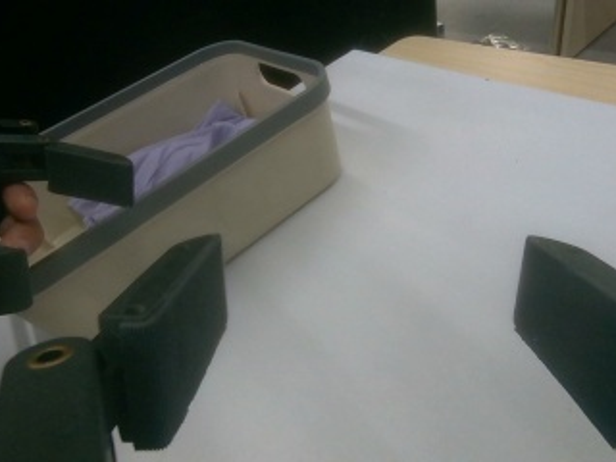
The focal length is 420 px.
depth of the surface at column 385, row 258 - 281 millimetres.
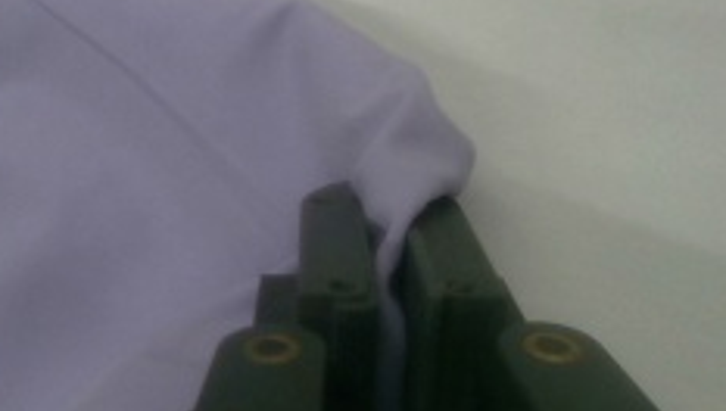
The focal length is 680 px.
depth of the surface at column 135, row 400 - 98 millimetres.
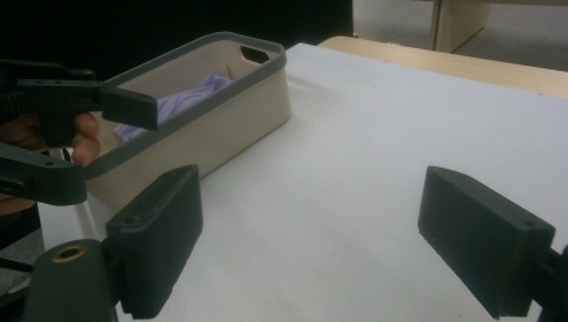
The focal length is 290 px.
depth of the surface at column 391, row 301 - 200 millimetres.
